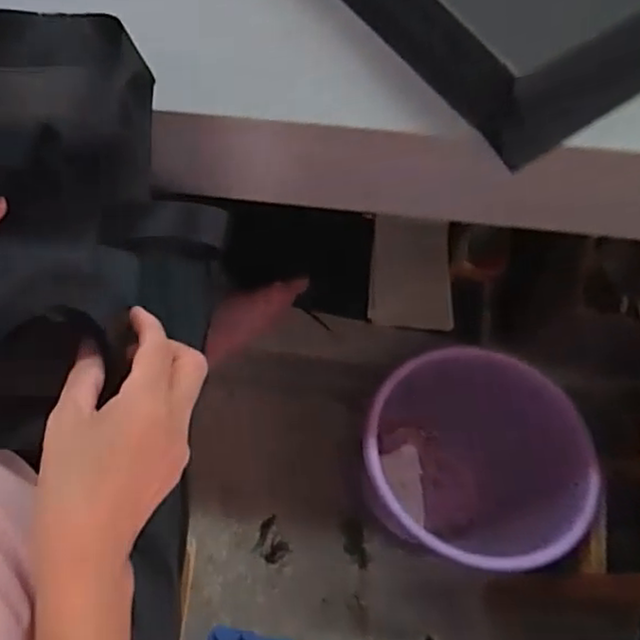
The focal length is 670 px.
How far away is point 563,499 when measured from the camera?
3.288ft

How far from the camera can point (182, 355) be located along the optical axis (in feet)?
1.235

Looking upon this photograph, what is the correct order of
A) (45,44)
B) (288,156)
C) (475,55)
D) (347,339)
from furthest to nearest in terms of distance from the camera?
(347,339) → (288,156) → (475,55) → (45,44)

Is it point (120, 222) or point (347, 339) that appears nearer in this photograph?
point (120, 222)

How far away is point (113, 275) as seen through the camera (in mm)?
407

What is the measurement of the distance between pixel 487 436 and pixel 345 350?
0.783 ft

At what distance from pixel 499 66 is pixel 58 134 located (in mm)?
295

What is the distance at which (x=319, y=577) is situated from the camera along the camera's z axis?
1093mm

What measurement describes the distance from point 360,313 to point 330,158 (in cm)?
49.1

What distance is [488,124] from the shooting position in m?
0.526

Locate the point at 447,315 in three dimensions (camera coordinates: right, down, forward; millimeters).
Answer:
(166, -10, 1055)

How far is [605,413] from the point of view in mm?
1055

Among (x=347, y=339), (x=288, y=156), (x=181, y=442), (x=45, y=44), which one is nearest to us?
(x=181, y=442)

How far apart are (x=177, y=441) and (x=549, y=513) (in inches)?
31.59

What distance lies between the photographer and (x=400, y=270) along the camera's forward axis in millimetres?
1028

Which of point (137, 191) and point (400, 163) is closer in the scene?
point (137, 191)

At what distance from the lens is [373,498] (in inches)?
44.36

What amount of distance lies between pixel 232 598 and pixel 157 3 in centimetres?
86.0

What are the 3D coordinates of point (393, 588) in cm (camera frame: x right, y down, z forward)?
(9.2, 40.6, 110.3)

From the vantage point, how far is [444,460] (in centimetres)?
114.2

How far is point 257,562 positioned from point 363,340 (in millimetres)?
393

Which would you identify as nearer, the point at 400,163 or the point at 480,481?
the point at 400,163

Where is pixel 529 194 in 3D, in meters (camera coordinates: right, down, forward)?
(0.158, -0.105, 0.601)
